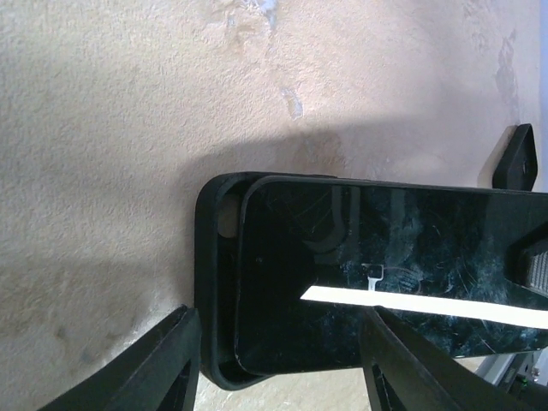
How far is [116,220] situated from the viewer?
96 millimetres

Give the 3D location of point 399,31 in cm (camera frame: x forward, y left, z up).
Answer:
(21.0, -7.9, 11.1)

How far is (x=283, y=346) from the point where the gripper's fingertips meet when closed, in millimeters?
25

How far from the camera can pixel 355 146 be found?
0.584ft

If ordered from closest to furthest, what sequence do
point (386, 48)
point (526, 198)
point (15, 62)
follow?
point (15, 62) < point (526, 198) < point (386, 48)

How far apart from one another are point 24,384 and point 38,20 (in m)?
0.091

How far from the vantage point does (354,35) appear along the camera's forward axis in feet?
0.578

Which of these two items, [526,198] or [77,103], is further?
[526,198]

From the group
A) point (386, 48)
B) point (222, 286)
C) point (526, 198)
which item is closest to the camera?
point (222, 286)

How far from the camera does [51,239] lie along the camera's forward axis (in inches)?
3.38

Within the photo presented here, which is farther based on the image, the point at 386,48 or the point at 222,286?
the point at 386,48

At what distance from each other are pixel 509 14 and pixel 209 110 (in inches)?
17.48

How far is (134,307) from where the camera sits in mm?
100

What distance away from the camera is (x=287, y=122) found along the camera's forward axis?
143 millimetres

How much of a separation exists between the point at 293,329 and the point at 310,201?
4.5cm

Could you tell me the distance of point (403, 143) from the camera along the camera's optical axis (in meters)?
0.214

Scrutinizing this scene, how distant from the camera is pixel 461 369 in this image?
5.8 cm

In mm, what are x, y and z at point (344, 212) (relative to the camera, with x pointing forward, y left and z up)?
(119, -25, -2)

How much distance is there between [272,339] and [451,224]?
3.21 inches

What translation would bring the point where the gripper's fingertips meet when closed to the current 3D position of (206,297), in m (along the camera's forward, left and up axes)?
(0.010, 0.023, 0.005)

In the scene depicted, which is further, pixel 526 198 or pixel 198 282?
pixel 526 198

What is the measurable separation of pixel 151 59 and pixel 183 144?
2.7cm

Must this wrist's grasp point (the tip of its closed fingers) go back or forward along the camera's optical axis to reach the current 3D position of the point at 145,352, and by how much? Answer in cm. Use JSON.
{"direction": "back", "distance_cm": 2.9}

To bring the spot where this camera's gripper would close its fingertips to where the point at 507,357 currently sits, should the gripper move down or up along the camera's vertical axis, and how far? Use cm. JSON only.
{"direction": "down", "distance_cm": 14.1}

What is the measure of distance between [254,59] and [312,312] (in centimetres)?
9.8

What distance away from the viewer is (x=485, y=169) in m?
0.330

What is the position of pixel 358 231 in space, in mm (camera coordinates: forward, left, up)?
(121, -30, -9)
